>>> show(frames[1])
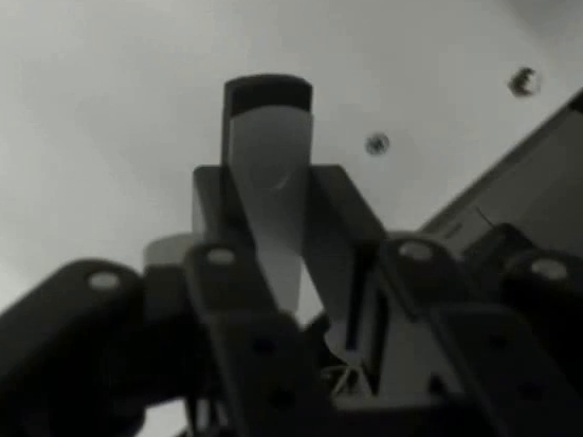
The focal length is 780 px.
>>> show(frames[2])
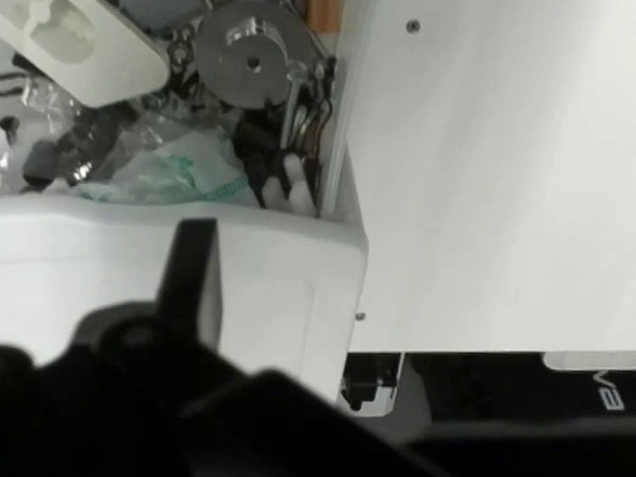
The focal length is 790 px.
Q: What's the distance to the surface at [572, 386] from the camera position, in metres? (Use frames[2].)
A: approximately 1.244 metres
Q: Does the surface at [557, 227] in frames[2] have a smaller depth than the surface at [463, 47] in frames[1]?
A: no
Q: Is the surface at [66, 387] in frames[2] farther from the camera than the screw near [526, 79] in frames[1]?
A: no
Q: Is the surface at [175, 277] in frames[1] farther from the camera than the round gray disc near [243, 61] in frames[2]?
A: no
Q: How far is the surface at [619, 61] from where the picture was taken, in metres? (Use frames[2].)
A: approximately 0.451 metres
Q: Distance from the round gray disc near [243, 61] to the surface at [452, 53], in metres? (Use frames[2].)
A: approximately 0.182 metres
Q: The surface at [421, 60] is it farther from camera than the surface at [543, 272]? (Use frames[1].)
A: yes
